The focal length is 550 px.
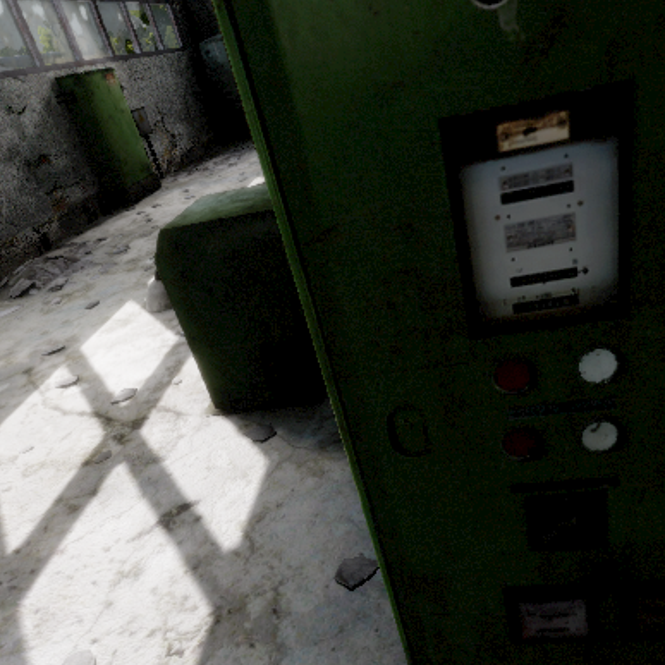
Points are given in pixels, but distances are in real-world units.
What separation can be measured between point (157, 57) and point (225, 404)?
42.6 feet

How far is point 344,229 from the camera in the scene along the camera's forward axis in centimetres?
87

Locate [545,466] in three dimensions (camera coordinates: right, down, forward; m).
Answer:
(0.42, 0.26, 1.05)

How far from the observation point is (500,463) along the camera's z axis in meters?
1.07

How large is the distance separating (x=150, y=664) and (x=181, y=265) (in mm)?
2048

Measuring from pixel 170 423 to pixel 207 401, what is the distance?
29 centimetres

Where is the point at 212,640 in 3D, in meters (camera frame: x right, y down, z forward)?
(-0.50, 1.29, 2.37)

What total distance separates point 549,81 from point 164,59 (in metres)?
15.8

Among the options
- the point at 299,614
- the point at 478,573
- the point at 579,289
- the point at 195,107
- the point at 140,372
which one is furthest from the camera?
the point at 195,107

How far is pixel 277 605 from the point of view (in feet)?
7.97

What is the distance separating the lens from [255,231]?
317 centimetres

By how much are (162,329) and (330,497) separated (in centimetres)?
310

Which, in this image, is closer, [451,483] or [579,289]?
[579,289]

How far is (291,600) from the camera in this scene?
2434 millimetres

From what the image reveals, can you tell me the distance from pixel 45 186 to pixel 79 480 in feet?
25.1

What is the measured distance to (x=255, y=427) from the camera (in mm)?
3620

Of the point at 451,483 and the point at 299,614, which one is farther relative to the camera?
the point at 299,614

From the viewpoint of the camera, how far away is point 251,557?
2697 mm

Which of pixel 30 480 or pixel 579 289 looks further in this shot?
pixel 30 480

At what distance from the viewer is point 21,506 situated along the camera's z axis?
3.50 meters

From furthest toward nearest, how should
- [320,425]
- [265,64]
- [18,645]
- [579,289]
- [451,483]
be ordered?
[320,425]
[18,645]
[451,483]
[579,289]
[265,64]

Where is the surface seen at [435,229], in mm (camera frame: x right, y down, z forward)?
(163, -162, 850)

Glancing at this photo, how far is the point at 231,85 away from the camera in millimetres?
15500
